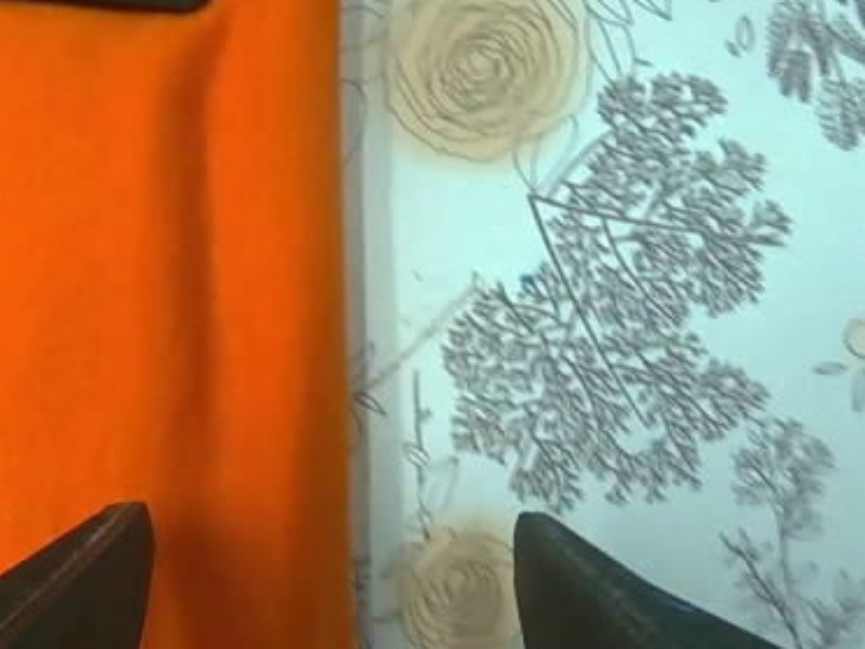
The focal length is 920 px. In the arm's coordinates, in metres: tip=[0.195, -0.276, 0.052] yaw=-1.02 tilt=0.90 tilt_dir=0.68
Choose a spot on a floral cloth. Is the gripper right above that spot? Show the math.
Floral cloth: at (719, 131)
Going straight down, the gripper lands at: (344, 520)
Offset right in the image: about 0.069 m
Offset up in the image: about 0.074 m
Image right, in the arm's axes = (cos(yaw), sin(yaw)) = (cos(-1.02), sin(-1.02)) = (0.523, -0.852)
Image up, in the arm's axes = (-sin(yaw), cos(yaw)) = (0.852, 0.523)
Move = offset right * image right + offset up * image up = 0.069 * (0.523, -0.852) + 0.074 * (0.852, 0.523) = (0.099, -0.020) m
New position = tip + move = (0.195, -0.276) + (0.099, -0.020) = (0.294, -0.296) m
Length of the move = sqrt(0.099^2 + (-0.020)^2) = 0.101 m
Lined up (within 0.02 m)? 0.101 >= 0.02, so no
